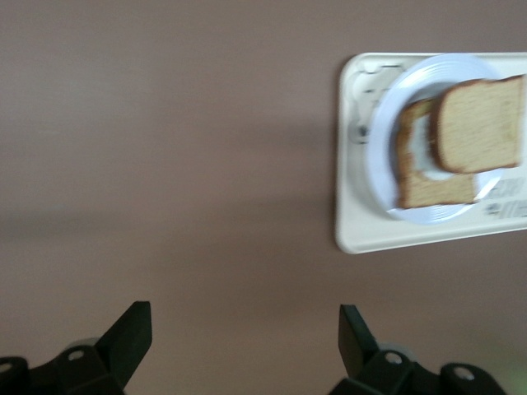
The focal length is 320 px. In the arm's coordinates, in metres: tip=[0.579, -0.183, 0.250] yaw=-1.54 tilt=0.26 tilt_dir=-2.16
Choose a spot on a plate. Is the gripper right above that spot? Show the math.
Plate: at (434, 74)
Going straight down, the gripper lands at: (215, 204)
Gap right in the picture ≈ 0.294 m
Gap up in the picture ≈ 0.158 m
Picture right, in the arm's axes = (cos(yaw), sin(yaw)) = (cos(-1.54), sin(-1.54)) = (0.031, -1.000)
Picture up, in the arm's axes = (-sin(yaw), cos(yaw)) = (1.000, 0.031)
Move = gap right · picture right + gap up · picture up = 0.294 · (0.031, -1.000) + 0.158 · (1.000, 0.031) = (0.167, -0.289) m
Goal = tip + move = (0.579, -0.183) + (0.167, -0.289) = (0.746, -0.472) m
Distance to move = √(0.167² + (-0.289)²) = 0.334 m
Lined up (within 0.02 m)? 0.334 ≥ 0.02, so no
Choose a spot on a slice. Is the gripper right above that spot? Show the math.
Slice: at (476, 123)
Going straight down, the gripper lands at: (215, 204)
Gap right in the picture ≈ 0.313 m
Gap up in the picture ≈ 0.093 m
Picture right, in the arm's axes = (cos(yaw), sin(yaw)) = (cos(-1.54), sin(-1.54)) = (0.031, -1.000)
Picture up, in the arm's axes = (-sin(yaw), cos(yaw)) = (1.000, 0.031)
Move = gap right · picture right + gap up · picture up = 0.313 · (0.031, -1.000) + 0.093 · (1.000, 0.031) = (0.103, -0.310) m
Goal = tip + move = (0.579, -0.183) + (0.103, -0.310) = (0.682, -0.493) m
Distance to move = √(0.103² + (-0.310)²) = 0.327 m
Lined up (within 0.02 m)? 0.327 ≥ 0.02, so no
